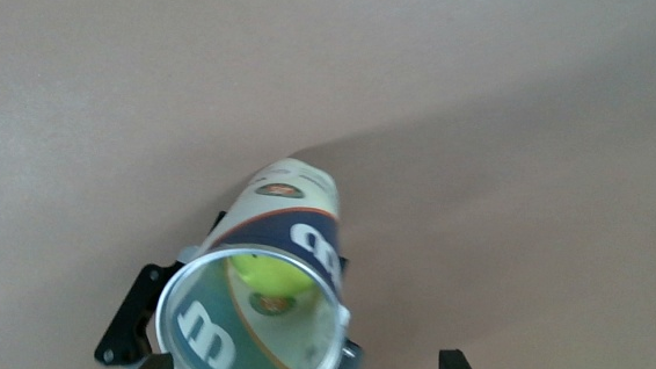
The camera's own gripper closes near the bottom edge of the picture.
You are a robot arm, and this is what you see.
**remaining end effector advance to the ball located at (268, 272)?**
In the gripper's forward direction, the gap from the tips to the ball located at (268, 272) measures 74 millimetres.

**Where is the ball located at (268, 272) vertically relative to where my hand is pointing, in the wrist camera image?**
In the wrist camera image, the vertical offset of the ball located at (268, 272) from the gripper's pointing line is 11 millimetres up.

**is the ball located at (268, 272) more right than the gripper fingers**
No.

